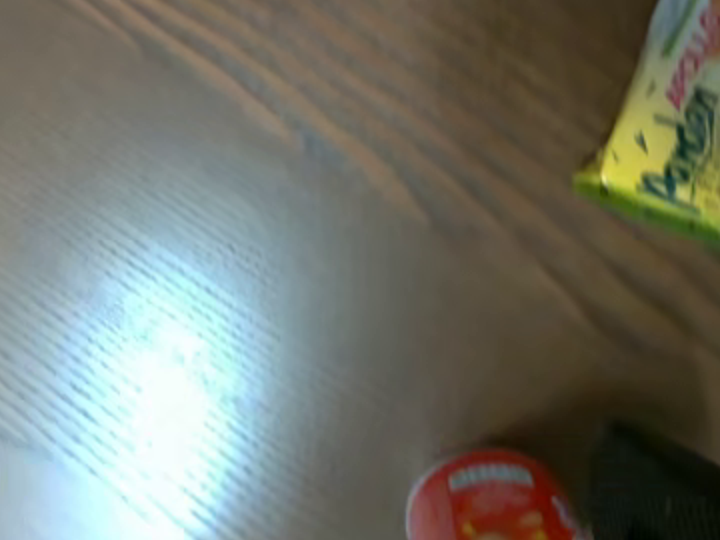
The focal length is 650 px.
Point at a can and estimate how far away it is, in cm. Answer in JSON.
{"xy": [491, 527], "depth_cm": 21.7}
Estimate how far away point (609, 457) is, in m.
0.090
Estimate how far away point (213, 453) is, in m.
0.286
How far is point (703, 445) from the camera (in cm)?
25.5
